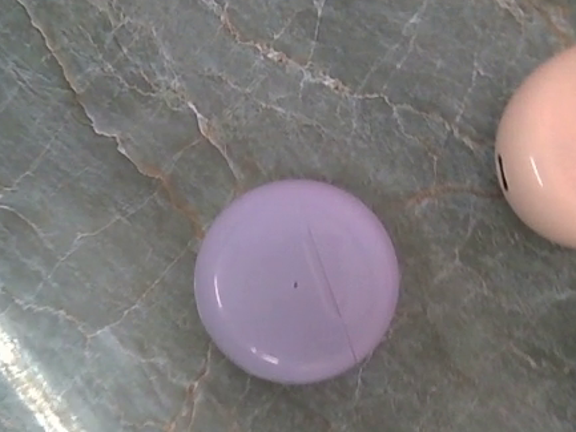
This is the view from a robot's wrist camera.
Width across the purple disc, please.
0.048 m
